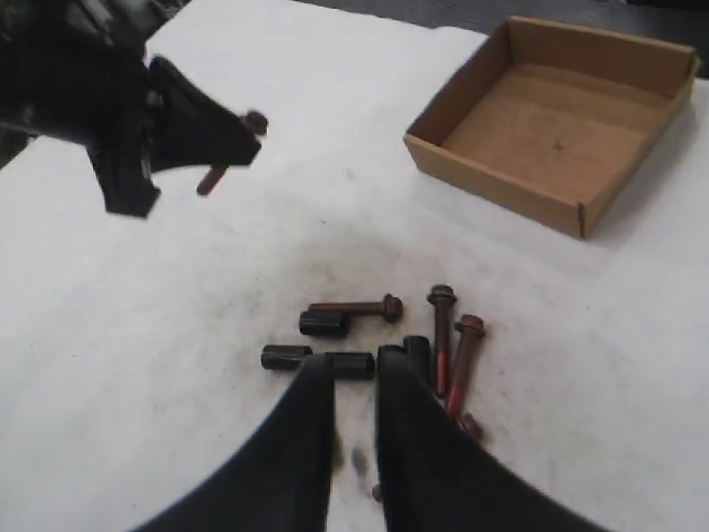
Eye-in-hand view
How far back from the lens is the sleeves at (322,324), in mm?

About 388 mm

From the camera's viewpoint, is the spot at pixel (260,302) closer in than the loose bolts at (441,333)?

No

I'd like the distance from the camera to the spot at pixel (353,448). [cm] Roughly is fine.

About 34 cm

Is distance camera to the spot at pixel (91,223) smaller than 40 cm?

No

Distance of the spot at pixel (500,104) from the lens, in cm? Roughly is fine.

About 47 cm

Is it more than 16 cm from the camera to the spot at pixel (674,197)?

Yes

